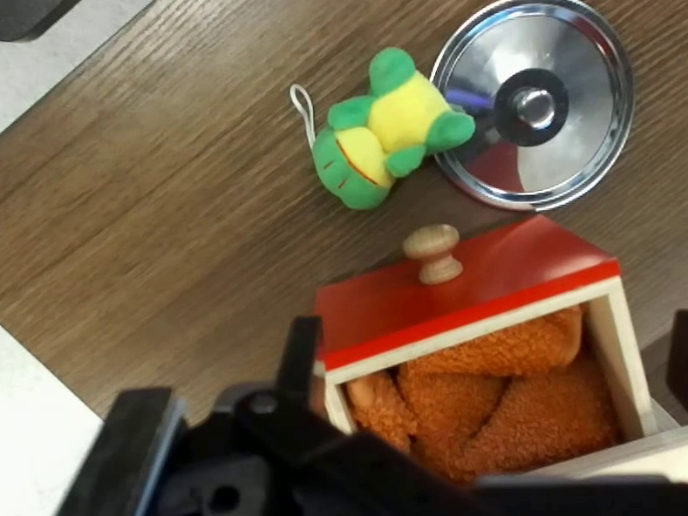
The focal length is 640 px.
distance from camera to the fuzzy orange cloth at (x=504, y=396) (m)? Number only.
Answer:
0.261
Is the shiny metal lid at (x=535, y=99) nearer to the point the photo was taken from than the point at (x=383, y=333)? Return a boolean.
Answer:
false
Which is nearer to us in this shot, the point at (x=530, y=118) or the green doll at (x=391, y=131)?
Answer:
green doll at (x=391, y=131)
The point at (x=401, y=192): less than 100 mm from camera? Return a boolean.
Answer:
false
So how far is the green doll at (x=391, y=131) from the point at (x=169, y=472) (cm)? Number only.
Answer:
17.7
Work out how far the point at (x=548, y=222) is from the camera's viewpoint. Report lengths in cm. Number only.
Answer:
27.9
